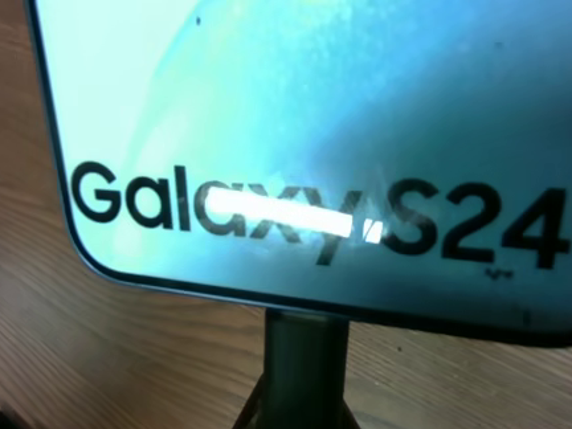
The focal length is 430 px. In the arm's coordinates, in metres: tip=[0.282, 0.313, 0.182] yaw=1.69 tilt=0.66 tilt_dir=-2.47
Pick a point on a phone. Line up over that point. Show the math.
Phone: pixel (392, 163)
Going straight down, the gripper lands at: (424, 327)
Offset right in the image ~ 0.029 m, after correcting for the viewing angle (in raw pixels, the point is left of the landing spot)
Offset up in the image ~ 0.037 m
Image right, in the arm's axes = (cos(yaw), sin(yaw)) = (cos(1.69), sin(1.69)) = (-0.119, 0.993)
Image up, in the arm's axes = (-sin(yaw), cos(yaw)) = (-0.993, -0.119)
Move = offset right * image right + offset up * image up = 0.029 * (-0.119, 0.993) + 0.037 * (-0.993, -0.119) = (-0.040, 0.024) m
Target = tip + move = (0.282, 0.313) + (-0.040, 0.024) = (0.242, 0.337) m
Distance to move = sqrt((-0.040)**2 + 0.024**2) = 0.047 m
Lined up before moving (within 0.02 m)? 0.047 >= 0.02, so no
